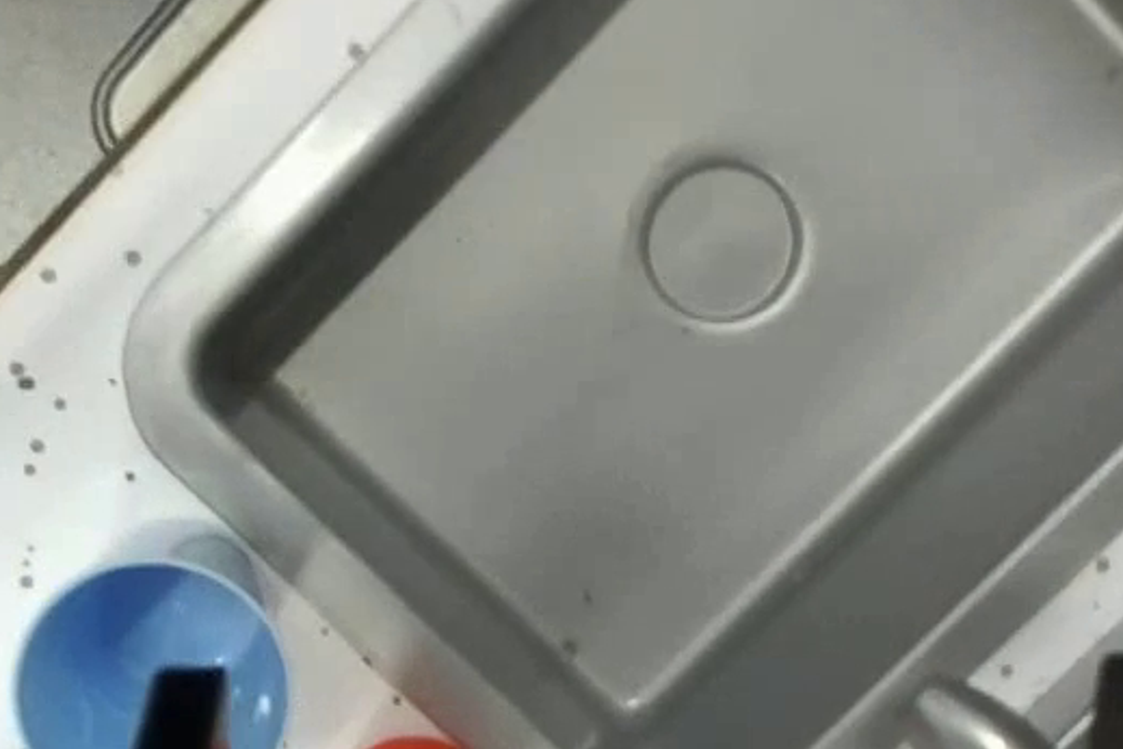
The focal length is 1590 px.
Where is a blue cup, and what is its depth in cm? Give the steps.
Location: (120, 615)
Edge pixels: (15, 688), (280, 646)
Span in the image = sqrt((280 - 15)^2 + (688 - 646)^2) = 268 px
Real span: about 4.7 cm
Distance from the camera = focal length * real span / span in the image = 1590 * 4.7 / 268 = 27.9 cm
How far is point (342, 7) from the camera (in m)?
0.308
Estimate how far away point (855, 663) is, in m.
0.346
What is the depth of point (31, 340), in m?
0.323
